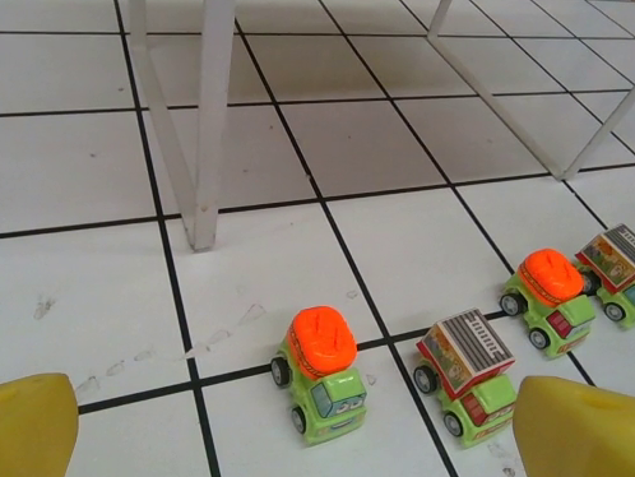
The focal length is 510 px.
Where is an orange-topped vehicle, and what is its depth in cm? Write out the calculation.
Location: (543, 292)
Edge pixels: (519, 266), (583, 339)
Span in the image = sqrt((583 - 519)^2 + (339 - 266)^2) = 97 px
Real span ≈ 5.0 cm
Depth = focal length * real span / span in the image = 510 * 5.0 / 97 = 26.3 cm
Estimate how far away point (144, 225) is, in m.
0.280
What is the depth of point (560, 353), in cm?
26.6
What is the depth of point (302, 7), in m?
0.495
